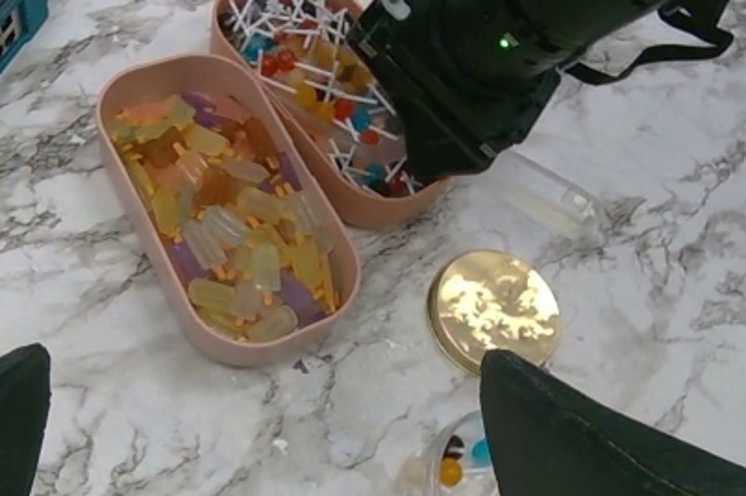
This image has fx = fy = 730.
**Say whether the gold lid is left of the gripper. Answer yes or no.**
no

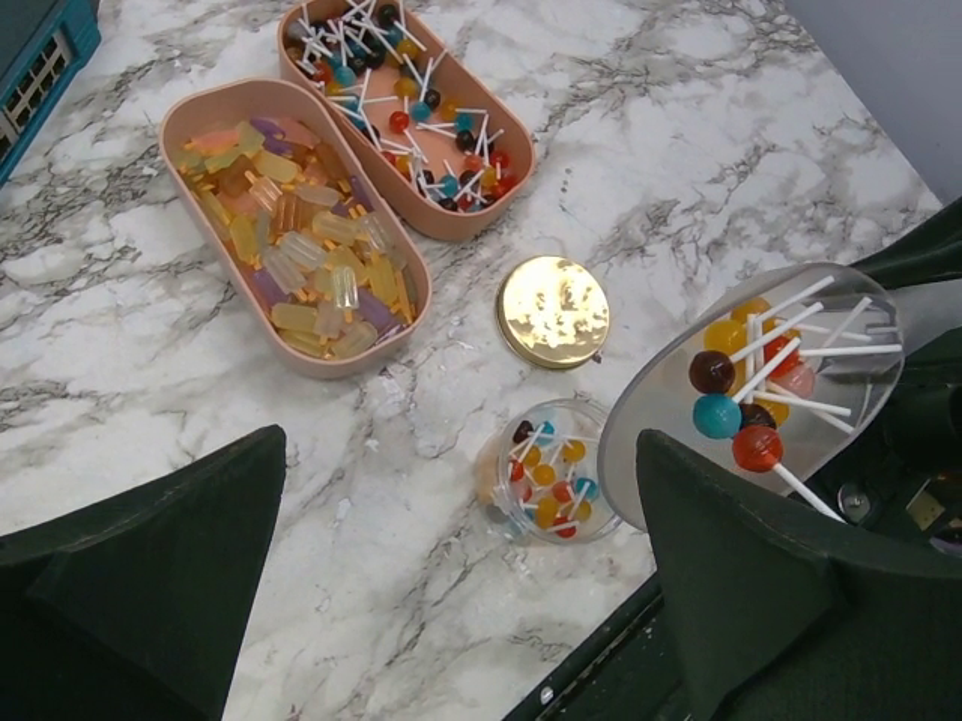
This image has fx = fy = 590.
**Say whether the gummy tray seen at x=232, y=104 is left of the gripper. Answer yes or no.**
yes

